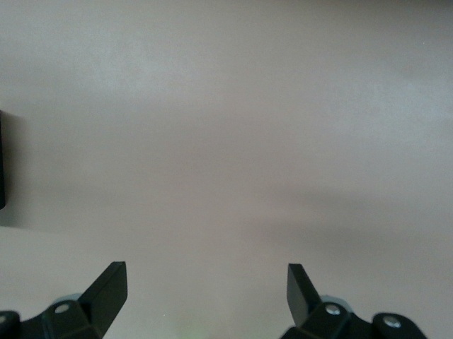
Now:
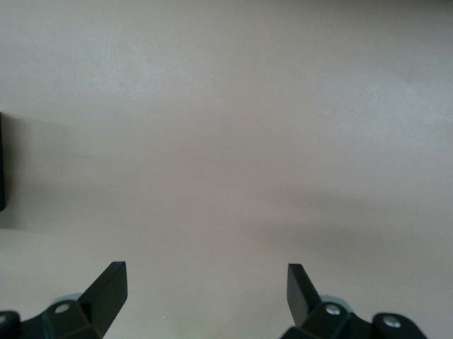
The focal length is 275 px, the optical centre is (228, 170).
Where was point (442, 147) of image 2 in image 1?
[443, 145]
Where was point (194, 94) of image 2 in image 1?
[194, 92]
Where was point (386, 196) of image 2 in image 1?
[387, 194]
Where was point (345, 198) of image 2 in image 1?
[346, 195]
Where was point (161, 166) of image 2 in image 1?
[160, 164]
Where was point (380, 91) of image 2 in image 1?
[381, 88]
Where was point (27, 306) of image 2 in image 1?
[27, 306]
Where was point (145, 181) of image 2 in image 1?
[145, 178]
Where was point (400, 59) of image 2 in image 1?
[401, 56]
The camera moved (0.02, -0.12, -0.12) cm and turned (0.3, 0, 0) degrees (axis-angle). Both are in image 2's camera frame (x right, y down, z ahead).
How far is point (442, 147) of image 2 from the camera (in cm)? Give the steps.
In image 1: (443, 145)
Lens distortion: small
Corrected for the turn = (443, 145) rotated by (-0.3, 0, 0) degrees = (443, 146)
Disparity in x = 443 − 442 = 1 px, too small to triangulate
Estimated depth ≈ 56.4 cm
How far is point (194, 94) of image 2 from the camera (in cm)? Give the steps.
In image 1: (194, 92)
Lens distortion: small
Corrected for the turn = (194, 92) rotated by (-0.3, 0, 0) degrees = (194, 94)
Disparity in x = 194 − 194 = 0 px, too small to triangulate
Estimated depth ≈ 55.6 cm
